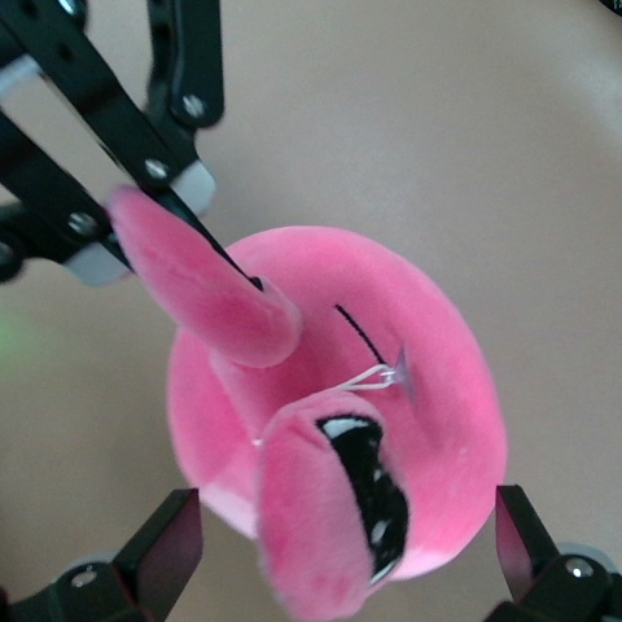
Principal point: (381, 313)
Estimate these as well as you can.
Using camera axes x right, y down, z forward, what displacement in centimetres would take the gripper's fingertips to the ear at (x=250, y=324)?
[-3.5, -5.6, 1.3]
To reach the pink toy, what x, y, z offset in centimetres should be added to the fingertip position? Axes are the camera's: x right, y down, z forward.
[-0.5, -2.7, 0.1]
